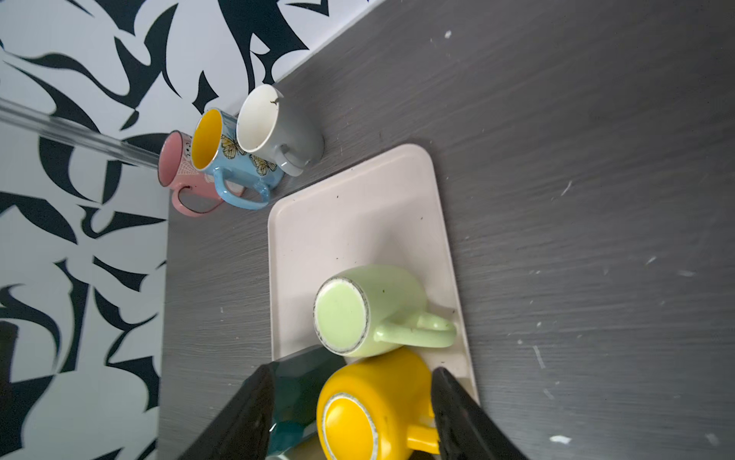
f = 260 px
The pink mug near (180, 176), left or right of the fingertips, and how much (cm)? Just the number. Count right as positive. -26.8
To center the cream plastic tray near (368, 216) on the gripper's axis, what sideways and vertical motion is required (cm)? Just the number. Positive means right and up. (1.6, -4.1)
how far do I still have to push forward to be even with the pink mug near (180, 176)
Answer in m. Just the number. 0.322
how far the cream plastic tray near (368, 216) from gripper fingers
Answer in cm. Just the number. 24.3
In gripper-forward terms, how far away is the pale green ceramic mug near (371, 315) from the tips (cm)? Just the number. 8.6
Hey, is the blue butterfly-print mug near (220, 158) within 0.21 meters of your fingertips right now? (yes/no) no
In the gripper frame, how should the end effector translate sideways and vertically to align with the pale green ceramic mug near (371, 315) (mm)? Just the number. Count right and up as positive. (12, -52)
